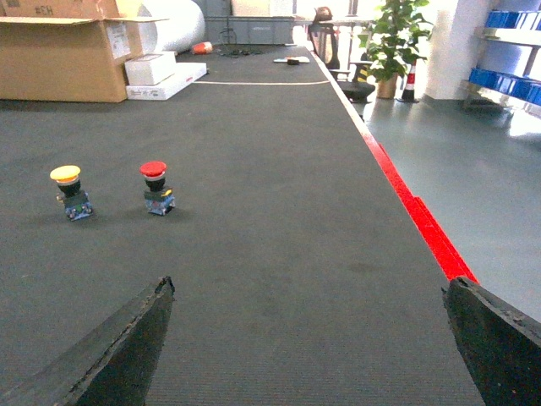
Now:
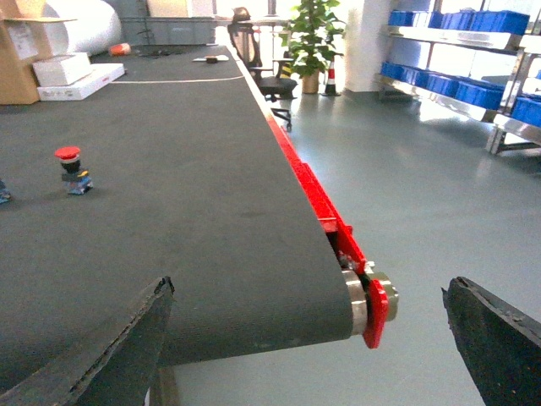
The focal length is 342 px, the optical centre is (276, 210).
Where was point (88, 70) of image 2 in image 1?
[173, 70]
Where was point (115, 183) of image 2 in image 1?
[198, 205]
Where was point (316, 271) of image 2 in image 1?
[463, 373]
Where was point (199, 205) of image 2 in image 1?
[295, 246]
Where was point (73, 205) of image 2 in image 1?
[153, 229]
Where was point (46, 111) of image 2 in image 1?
[133, 111]
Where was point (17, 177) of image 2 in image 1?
[100, 186]
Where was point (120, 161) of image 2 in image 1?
[203, 175]
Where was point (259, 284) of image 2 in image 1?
[387, 386]
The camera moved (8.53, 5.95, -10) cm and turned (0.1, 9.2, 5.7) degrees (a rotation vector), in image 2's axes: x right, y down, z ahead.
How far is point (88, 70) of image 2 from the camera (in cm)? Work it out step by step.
In image 1: (173, 70)
Lens distortion: small
Without the rotation = (173, 70) rotated by (-0.1, -9.2, -5.7) degrees = (95, 76)
Disparity in x = 95 − 88 = 7 px, too small to triangulate
Estimated depth ≈ 138.3 cm
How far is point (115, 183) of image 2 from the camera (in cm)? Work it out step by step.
In image 1: (198, 205)
Lens distortion: small
Without the rotation = (198, 205) rotated by (-0.1, -9.2, -5.7) degrees = (137, 216)
Disparity in y = 216 − 183 = 33 px
Pixels from centre = 216 − 210 = 6 px
Depth = (focal length × move down − pixels from centre × move ahead) ÷ disparity = (342 × 5.95 − 6 × (-10)) ÷ 33 = (2034.9 − (-60)) ÷ 33 = 2094.9 ÷ 33 = 63.5 cm
